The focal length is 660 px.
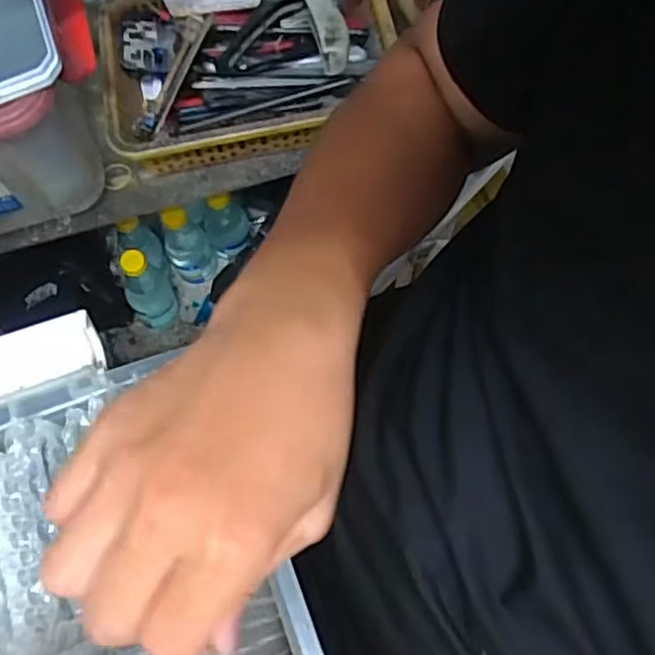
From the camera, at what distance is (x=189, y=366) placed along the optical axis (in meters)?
0.25

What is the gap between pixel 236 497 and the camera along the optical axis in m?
0.21

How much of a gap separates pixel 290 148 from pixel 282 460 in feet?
1.40

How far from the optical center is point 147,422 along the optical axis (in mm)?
232

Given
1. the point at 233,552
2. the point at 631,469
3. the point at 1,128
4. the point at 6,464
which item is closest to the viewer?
the point at 233,552

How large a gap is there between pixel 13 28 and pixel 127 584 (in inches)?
16.52

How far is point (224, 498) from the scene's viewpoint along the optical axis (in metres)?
0.21

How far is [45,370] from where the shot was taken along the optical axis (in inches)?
12.74

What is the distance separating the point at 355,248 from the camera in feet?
0.94

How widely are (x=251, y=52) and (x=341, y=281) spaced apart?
0.37 meters

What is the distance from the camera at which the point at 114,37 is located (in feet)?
1.88

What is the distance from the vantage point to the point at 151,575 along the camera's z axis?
215 millimetres

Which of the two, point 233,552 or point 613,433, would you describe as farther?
point 613,433

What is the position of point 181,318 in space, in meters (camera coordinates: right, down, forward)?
(-0.221, -0.013, 0.980)

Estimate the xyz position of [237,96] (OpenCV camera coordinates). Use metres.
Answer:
(-0.075, -0.190, 0.535)

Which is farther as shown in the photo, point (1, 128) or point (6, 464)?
point (1, 128)

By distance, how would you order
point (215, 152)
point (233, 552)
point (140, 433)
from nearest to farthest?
point (233, 552)
point (140, 433)
point (215, 152)

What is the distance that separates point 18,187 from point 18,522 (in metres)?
0.34

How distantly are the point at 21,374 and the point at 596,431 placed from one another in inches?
10.45

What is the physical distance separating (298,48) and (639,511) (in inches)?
19.12

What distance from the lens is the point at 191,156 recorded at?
22.38 inches

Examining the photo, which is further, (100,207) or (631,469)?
(100,207)

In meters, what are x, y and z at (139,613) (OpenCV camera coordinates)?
(-0.063, 0.095, 0.217)
